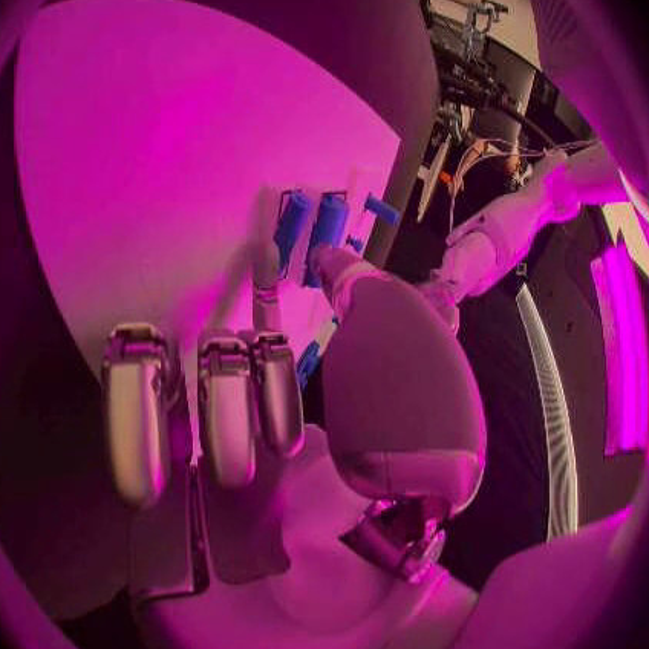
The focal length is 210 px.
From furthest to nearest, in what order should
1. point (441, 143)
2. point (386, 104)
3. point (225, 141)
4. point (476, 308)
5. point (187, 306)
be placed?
point (476, 308)
point (441, 143)
point (386, 104)
point (187, 306)
point (225, 141)

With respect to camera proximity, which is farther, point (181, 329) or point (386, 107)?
point (386, 107)

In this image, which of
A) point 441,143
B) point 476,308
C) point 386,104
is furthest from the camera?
point 476,308

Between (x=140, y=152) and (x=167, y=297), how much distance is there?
0.188 feet

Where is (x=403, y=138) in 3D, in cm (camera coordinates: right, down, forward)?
(13.9, -24.5, 28.0)

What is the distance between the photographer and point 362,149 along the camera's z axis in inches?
7.13

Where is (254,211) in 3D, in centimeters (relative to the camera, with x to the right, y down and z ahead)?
(-4.0, -5.3, 11.0)

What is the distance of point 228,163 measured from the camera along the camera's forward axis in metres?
0.08

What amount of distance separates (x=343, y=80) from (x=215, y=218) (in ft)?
0.41

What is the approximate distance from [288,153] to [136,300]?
10.7 centimetres

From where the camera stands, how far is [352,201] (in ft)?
0.70

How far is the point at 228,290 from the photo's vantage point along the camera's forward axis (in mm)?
122

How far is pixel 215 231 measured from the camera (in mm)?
92

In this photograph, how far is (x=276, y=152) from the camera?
0.327 feet

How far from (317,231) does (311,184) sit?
0.03 m

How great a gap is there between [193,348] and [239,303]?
0.04 m

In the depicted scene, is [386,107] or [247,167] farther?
[386,107]

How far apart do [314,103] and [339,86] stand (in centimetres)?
3.1

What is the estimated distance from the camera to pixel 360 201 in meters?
0.23

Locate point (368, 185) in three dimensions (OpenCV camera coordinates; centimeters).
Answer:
(5.8, -13.8, 23.6)

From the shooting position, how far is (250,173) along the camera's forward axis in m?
0.09

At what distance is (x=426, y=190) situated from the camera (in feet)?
4.44

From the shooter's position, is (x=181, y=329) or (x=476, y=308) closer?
(x=181, y=329)
